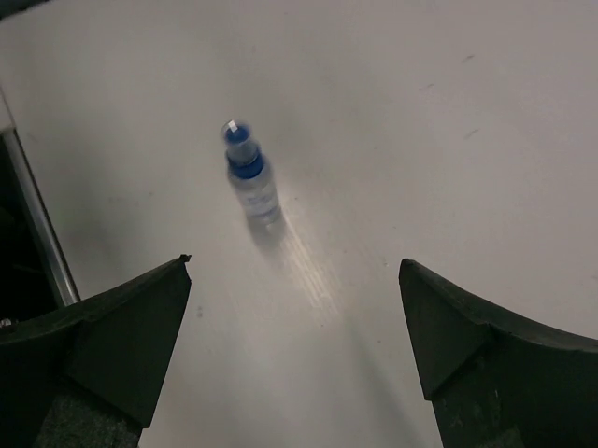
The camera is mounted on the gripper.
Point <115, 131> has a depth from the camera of 13.9 inches.
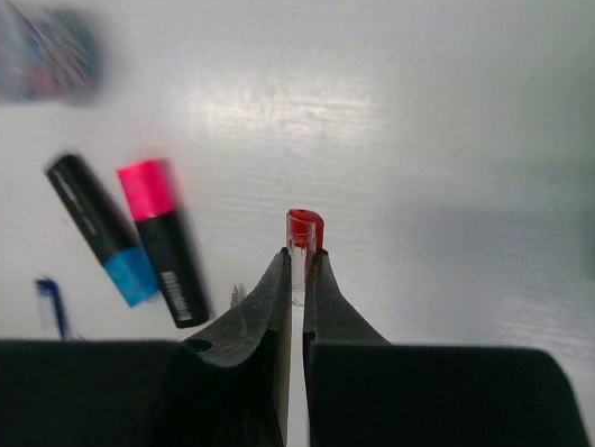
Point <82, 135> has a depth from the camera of 11.1 inches.
